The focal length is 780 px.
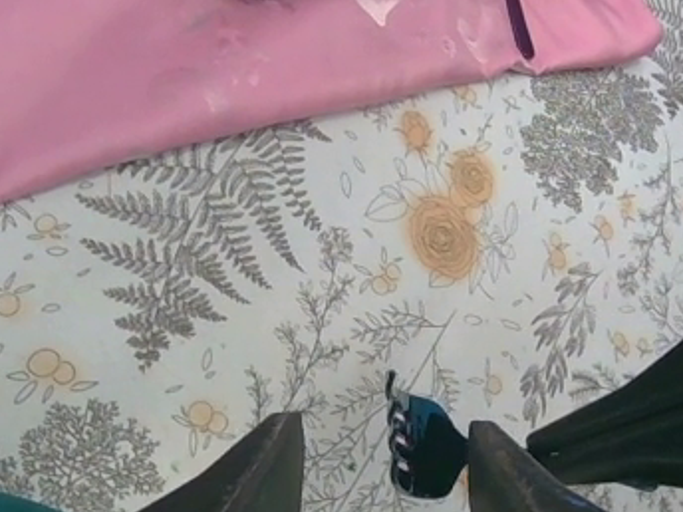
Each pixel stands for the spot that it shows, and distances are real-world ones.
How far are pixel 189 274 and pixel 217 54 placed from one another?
0.310ft

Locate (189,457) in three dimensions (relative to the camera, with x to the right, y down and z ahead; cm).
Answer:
(-5.8, 7.7, 29.4)

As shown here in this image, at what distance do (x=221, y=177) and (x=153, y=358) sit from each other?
0.084m

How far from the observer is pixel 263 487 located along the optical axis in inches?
4.01

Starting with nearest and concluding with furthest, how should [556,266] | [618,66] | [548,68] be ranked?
[556,266]
[548,68]
[618,66]

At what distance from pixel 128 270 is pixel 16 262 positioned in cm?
3.9

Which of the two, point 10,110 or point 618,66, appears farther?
point 618,66

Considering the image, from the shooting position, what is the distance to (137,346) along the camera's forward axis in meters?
0.298

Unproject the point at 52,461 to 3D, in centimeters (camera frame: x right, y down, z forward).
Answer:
(-10.1, 7.2, 27.1)

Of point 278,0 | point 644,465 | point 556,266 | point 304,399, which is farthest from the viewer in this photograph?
point 556,266

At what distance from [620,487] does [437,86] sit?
232mm

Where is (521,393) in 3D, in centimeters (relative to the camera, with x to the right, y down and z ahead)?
(9.0, 6.9, 38.3)

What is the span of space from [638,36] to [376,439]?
1.041ft

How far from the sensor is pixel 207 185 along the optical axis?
0.333 metres

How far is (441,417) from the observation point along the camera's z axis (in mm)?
175

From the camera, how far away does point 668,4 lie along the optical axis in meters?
0.552

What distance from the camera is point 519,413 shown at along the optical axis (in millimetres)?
379

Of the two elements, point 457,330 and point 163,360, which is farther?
point 457,330

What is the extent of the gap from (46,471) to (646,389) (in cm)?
20.0

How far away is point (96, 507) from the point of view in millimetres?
272

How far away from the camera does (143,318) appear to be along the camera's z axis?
0.302 meters

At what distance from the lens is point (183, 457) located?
0.293 metres
